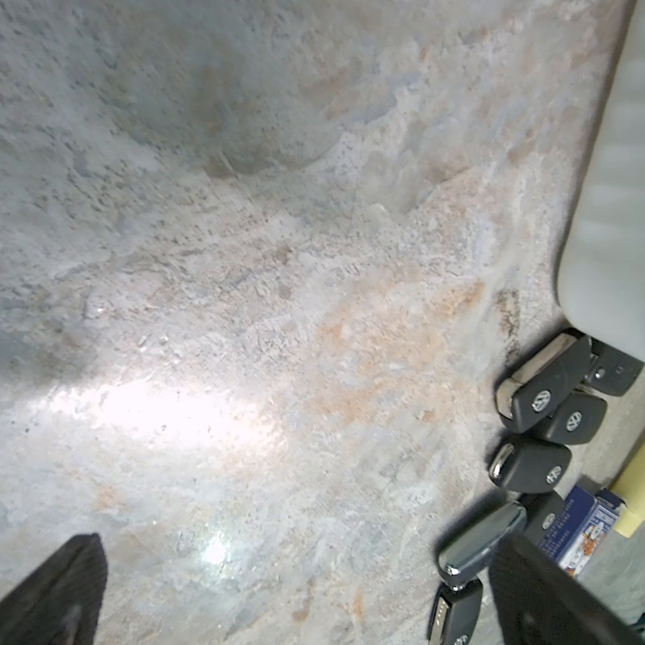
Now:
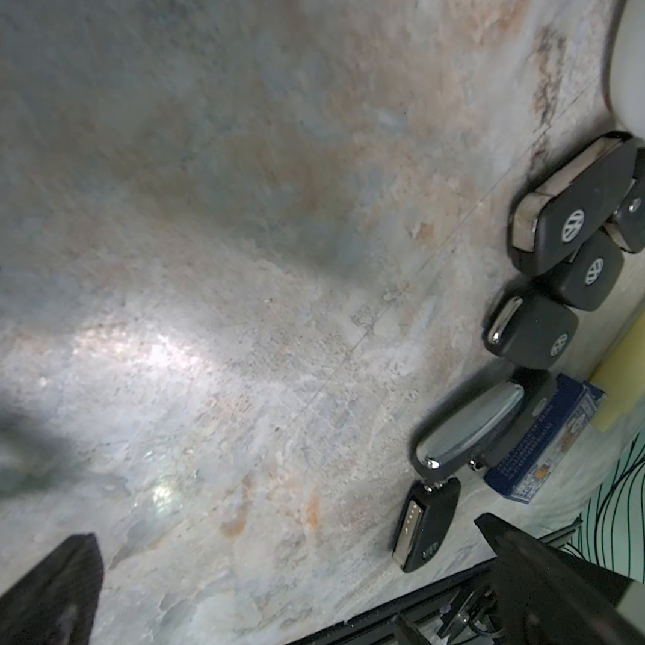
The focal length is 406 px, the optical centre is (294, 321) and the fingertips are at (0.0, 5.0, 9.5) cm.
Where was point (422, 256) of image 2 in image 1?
[428, 428]
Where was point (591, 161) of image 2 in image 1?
[555, 352]
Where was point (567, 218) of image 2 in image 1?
[535, 397]
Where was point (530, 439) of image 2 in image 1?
[550, 544]
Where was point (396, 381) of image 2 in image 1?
[417, 507]
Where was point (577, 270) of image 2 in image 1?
[559, 422]
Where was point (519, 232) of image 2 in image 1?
[502, 404]
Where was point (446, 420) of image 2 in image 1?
[462, 534]
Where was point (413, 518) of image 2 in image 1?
[442, 612]
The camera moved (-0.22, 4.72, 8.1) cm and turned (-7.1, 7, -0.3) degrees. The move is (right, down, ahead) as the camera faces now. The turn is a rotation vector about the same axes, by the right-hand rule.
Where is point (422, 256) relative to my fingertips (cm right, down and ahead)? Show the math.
In image 1: (428, 428)
Lens distortion: small, but non-square pixels can throw off triangulation
Estimated depth ≈ 14.4 cm
Right of the camera = (x - centre x) × depth / focal length = (422 - 294) × 14.4 / 406 = 4.5 cm
Down from the camera = (y - centre y) × depth / focal length = (256 - 321) × 14.4 / 406 = -2.3 cm
From the fingertips = (right, down, depth) - fingertips = (4.5, -2.3, 14.4) - (0.0, 5.0, 9.5) = (4.5, -7.3, 4.9) cm
Would closing now pinch that exact spot? no
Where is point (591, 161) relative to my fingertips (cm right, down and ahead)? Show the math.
In image 1: (555, 352)
Lens distortion: small, but non-square pixels can throw off triangulation
Estimated depth ≈ 15.6 cm
Right of the camera ≈ 11.4 cm
Down from the camera ≈ -5.8 cm
From the fingertips = (right, down, depth) - fingertips = (11.4, -5.8, 15.6) - (0.0, 5.0, 9.5) = (11.4, -10.8, 6.1) cm
Would closing now pinch that exact spot? no
